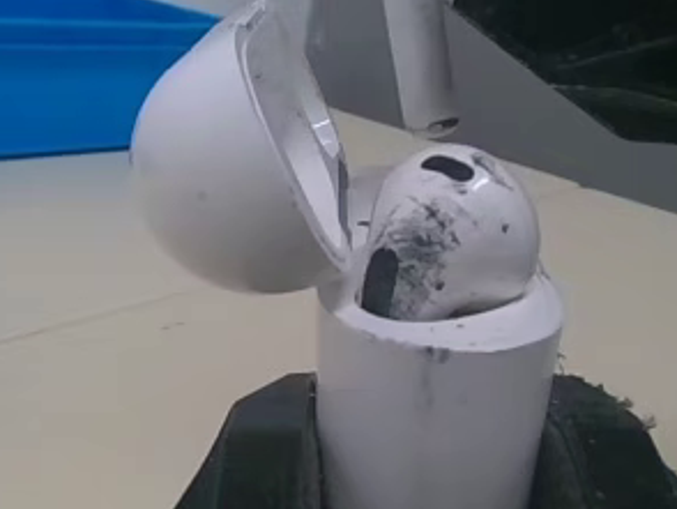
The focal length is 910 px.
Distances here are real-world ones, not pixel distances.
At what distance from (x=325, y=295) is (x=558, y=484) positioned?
0.95 inches

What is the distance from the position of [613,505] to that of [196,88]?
0.044m

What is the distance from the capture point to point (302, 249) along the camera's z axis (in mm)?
72

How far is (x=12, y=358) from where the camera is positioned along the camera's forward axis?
317 millimetres

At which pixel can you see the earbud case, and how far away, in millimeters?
[436,468], 71 millimeters

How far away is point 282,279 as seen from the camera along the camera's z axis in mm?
75

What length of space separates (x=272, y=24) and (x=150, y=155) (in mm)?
17

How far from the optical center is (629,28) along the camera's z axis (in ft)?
0.281

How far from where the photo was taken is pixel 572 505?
2.61 inches

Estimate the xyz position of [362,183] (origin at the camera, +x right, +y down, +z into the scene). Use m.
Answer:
(0.002, -0.006, 0.080)

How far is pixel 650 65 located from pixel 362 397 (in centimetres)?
4.4

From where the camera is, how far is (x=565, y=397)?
0.257 feet

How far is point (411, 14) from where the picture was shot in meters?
0.087

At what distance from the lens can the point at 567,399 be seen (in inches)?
3.06

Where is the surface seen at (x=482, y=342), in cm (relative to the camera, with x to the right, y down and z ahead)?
(1.1, 0.7, 6.8)
